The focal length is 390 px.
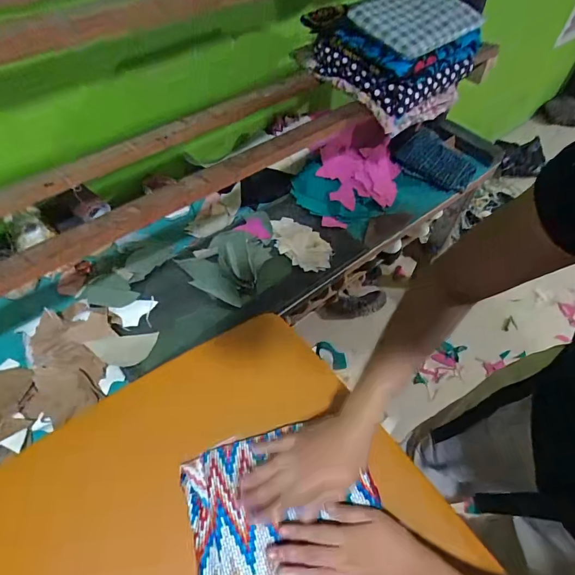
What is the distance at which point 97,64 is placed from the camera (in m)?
0.78

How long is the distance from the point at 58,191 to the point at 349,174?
0.64 metres

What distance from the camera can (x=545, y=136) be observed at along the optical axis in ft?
7.64

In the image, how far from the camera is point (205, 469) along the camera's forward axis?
0.47m

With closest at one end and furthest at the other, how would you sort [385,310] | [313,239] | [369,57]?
[369,57] → [313,239] → [385,310]

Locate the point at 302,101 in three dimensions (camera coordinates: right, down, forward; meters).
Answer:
(0.040, -0.498, 1.033)

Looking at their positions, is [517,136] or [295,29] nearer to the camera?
[295,29]

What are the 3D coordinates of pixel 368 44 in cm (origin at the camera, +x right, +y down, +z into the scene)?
(14.1, -41.9, 66.7)

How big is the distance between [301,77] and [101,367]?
2.258ft

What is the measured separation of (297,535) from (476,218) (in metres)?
1.69

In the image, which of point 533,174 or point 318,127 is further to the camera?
point 533,174

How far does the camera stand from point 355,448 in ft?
1.38

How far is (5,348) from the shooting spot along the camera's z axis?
0.70 meters

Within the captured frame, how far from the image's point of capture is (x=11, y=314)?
2.371ft

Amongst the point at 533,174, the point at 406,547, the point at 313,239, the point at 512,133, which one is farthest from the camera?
the point at 512,133

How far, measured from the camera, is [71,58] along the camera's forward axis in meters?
0.76

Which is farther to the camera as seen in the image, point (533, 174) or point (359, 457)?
point (533, 174)

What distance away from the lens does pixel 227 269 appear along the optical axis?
75.4 cm

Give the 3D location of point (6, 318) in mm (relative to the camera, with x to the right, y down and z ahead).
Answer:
(-522, 58, 718)

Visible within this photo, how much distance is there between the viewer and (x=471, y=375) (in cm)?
134.4

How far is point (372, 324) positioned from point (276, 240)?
0.77 meters

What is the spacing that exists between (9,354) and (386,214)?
0.83 meters

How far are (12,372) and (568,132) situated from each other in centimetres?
290.8
